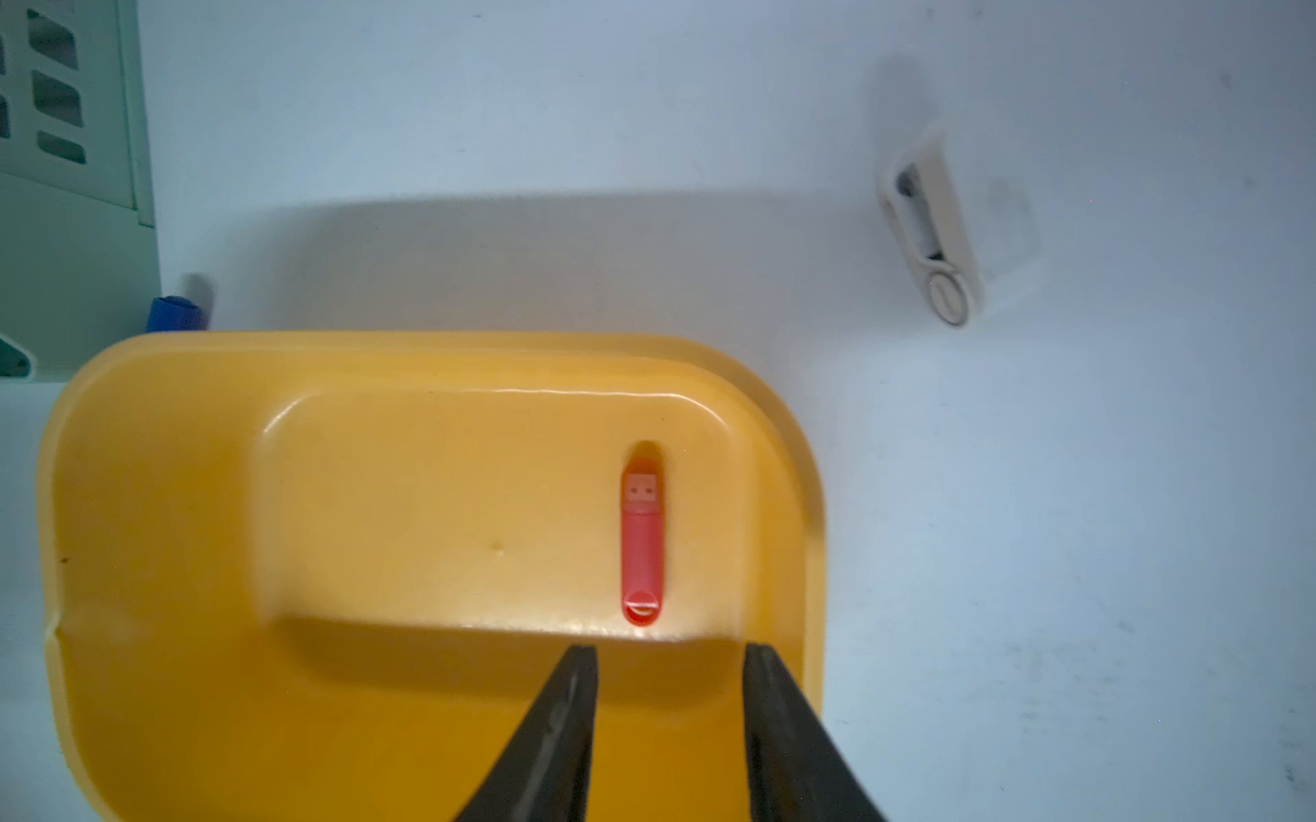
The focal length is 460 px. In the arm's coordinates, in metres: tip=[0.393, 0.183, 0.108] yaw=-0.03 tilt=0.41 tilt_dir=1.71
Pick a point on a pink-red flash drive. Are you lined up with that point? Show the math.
Pink-red flash drive: pixel (643, 542)
Spot straight below the gripper: (676, 526)
Error right in the image ≈ -0.013 m
Error up in the image ≈ -0.003 m
Image right, in the arm's axes = (cos(yaw), sin(yaw)) = (cos(-0.03), sin(-0.03)) = (1.000, -0.030)
Image up, in the arm's axes = (-sin(yaw), cos(yaw)) = (0.030, 1.000)
Move = error right × image right + error up × image up = -0.013 × (1.000, -0.030) + (-0.003) × (0.030, 1.000) = (-0.013, -0.003) m
Target = tip + move = (0.393, 0.183) + (-0.013, -0.003) = (0.380, 0.180) m
Length of the move = √((-0.013)² + (-0.003)²) = 0.013 m
Lined up (within 0.02 m)? 0.013 < 0.02, so yes
